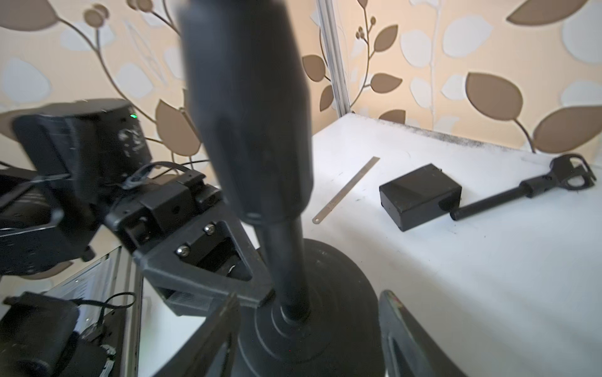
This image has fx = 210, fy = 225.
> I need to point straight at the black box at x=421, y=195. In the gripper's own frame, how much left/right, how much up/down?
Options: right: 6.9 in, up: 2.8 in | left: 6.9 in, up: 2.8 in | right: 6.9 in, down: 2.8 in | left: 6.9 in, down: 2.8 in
right: 6.9 in, down: 2.8 in
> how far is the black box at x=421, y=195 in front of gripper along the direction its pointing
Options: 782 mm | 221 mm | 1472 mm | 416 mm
221 mm
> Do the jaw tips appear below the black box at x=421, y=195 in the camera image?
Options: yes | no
yes
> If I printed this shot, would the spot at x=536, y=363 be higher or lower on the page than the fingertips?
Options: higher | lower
lower
